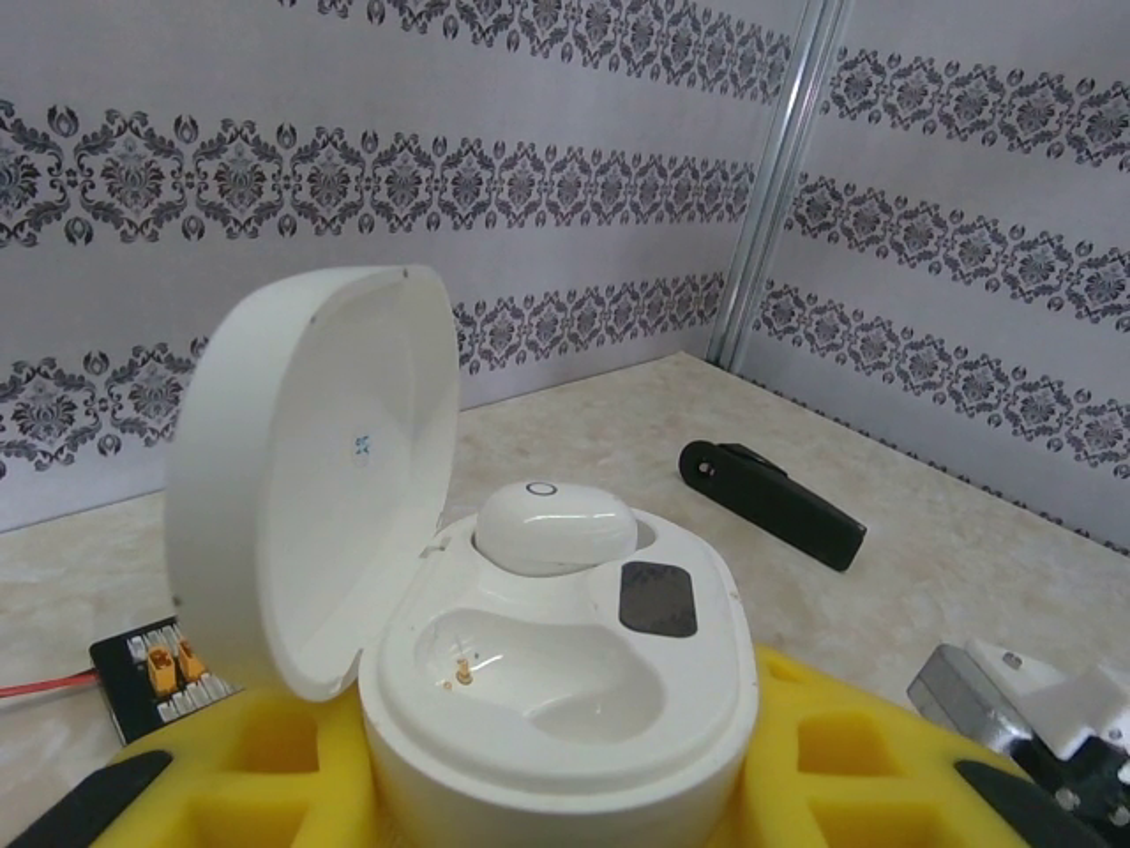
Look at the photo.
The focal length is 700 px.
Query: If I flick the black clip sideways toward whichever left-or-right border of the image is closest, does it go left or right?
Result: Right.
Query: The black clip sits toward which compass direction, east or west, if this photo was taken with the camera level and looking north?
Result: East.
Query: Rotate the picture 90 degrees anticlockwise: which edge, top or bottom, is the board @ 161,668 now closer to?
Result: Bottom.
